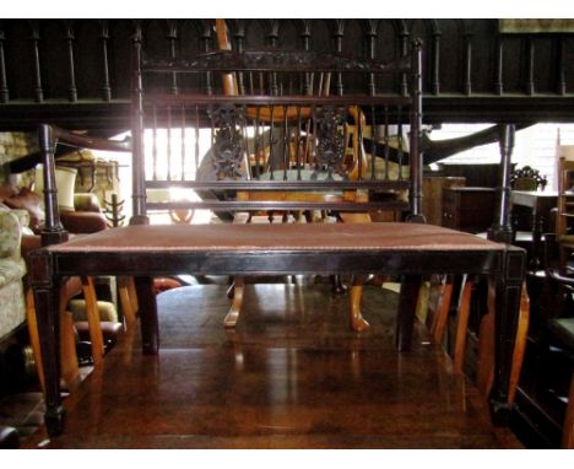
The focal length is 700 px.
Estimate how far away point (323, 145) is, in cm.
215.7
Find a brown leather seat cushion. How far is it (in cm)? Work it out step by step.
Position in the image: (281, 237)
Opposite edges: (49, 248), (502, 244)
Apparent size = sqrt((502 - 49)^2 + (248 - 244)^2) = 453 px
Physical size ≈ 100.2 cm
Depth = focal length * physical size / apparent size = 700 * 100.2 / 453 = 154.8 cm
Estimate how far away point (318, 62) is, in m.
2.15
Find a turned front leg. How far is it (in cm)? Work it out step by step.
Position in the image: (49, 337)
Opposite edges: (42, 251), (54, 435)
Apparent size = sqrt((54 - 42)^2 + (435 - 251)^2) = 184 px
Physical size ≈ 39.9 cm
Depth = focal length * physical size / apparent size = 700 * 39.9 / 184 = 151.8 cm
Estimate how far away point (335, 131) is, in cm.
215.4
